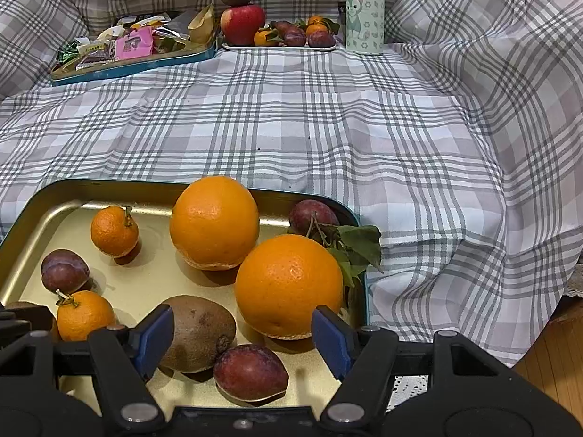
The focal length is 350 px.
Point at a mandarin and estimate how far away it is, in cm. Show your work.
Position in the image: (114, 231)
Opposite edges: (104, 208), (124, 256)
Apparent size = sqrt((124 - 104)^2 + (256 - 208)^2) = 52 px
Actual size: about 4.3 cm
Depth = focal length * actual size / apparent size = 350 * 4.3 / 52 = 28.9 cm
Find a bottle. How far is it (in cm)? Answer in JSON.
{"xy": [365, 0], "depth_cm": 43.9}
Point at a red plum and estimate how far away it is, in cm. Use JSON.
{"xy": [251, 372], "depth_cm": 18.8}
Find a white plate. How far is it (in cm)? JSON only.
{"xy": [279, 47], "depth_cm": 49.7}
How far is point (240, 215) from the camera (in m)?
0.25
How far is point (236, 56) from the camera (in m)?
0.49
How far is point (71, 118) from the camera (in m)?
0.43
